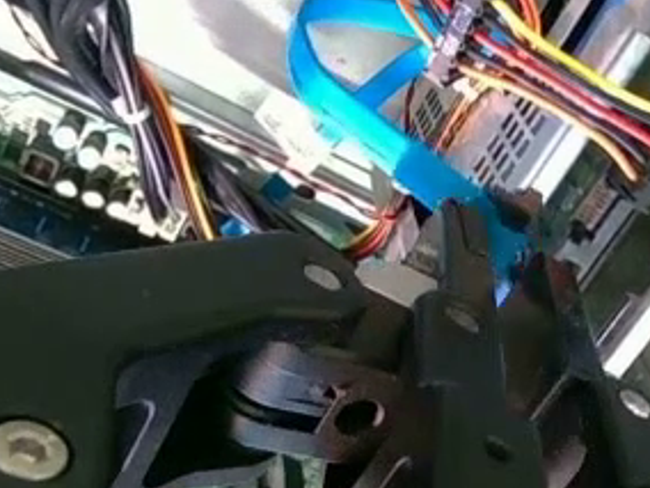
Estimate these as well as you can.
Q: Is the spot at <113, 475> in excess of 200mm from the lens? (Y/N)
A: N.
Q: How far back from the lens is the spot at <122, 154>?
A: ~320mm.
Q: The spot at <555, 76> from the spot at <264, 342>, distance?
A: ~97mm.
